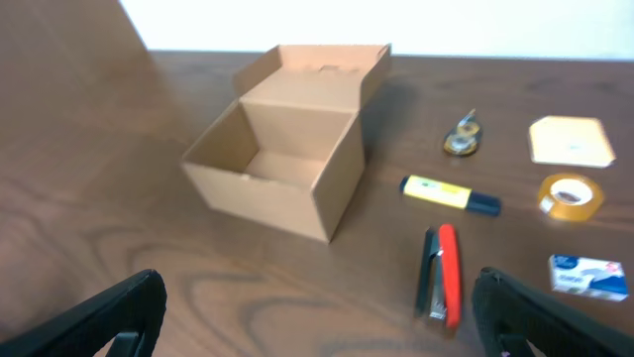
> If the yellow tape roll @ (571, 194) were pushed farther away from the gripper in the camera view, which side of the gripper would it end up on, left or right?
(A) right (B) left
(A)
> To close the sideways distance to the yellow tape roll, should the arm shift left or right as seen by the wrist camera?
(A) left (B) right
(B)
